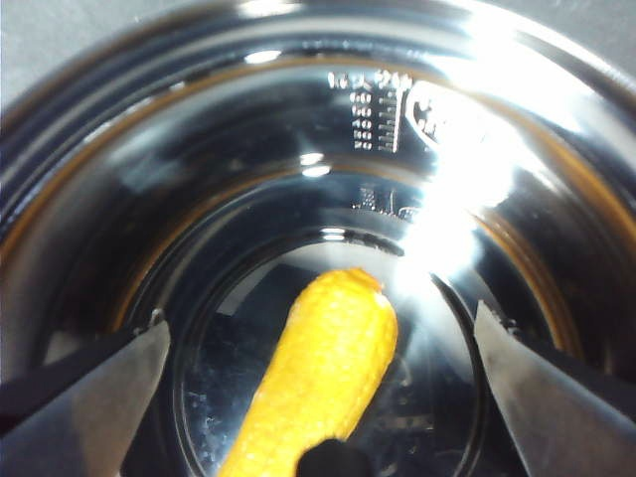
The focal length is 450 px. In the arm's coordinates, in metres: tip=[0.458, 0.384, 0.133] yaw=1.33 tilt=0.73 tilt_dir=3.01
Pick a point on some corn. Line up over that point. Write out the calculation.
Corn: at (334, 352)
Spot straight below the gripper: (330, 332)
Error right in the image ≈ 0.000 m
Error up in the image ≈ -0.006 m
Image right, in the arm's axes = (cos(yaw), sin(yaw)) = (cos(1.33), sin(1.33)) = (0.238, 0.971)
Image up, in the arm's axes = (-sin(yaw), cos(yaw)) = (-0.971, 0.238)
Move = error right · image right + error up · image up = 0.000 · (0.238, 0.971) + (-0.006) · (-0.971, 0.238) = (0.006, -0.001) m
Target = tip + move = (0.458, 0.384) + (0.006, -0.001) = (0.464, 0.383) m
Distance to move = √(0.006² + (-0.001)²) = 0.006 m
Lined up to begin with (within 0.02 m)? 0.006 < 0.02, so yes
